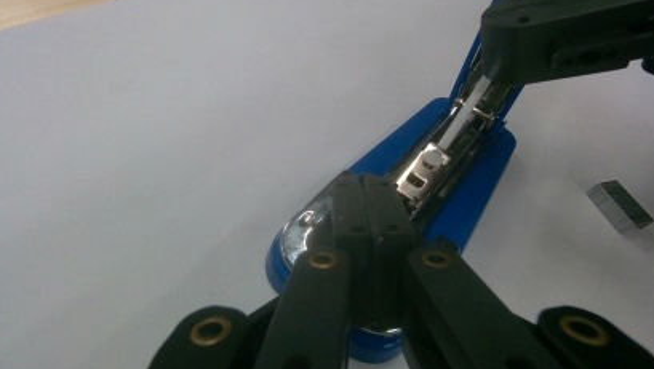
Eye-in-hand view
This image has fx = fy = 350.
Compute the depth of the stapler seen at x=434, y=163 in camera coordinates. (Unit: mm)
It's 124 mm away.
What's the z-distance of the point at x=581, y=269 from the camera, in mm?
About 145 mm.
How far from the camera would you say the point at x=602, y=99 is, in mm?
It's roughly 224 mm from the lens.
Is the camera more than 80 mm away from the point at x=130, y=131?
yes
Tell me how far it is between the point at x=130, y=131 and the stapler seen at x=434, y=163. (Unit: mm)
I'd say 136 mm.
